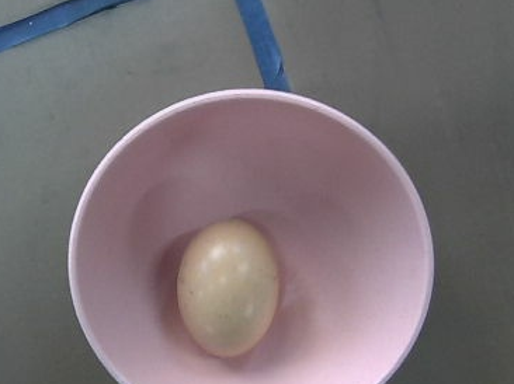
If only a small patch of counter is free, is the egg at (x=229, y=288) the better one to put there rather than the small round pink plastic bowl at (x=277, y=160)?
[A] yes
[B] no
A
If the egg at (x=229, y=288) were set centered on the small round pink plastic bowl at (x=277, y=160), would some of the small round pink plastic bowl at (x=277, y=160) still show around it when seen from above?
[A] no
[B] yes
B
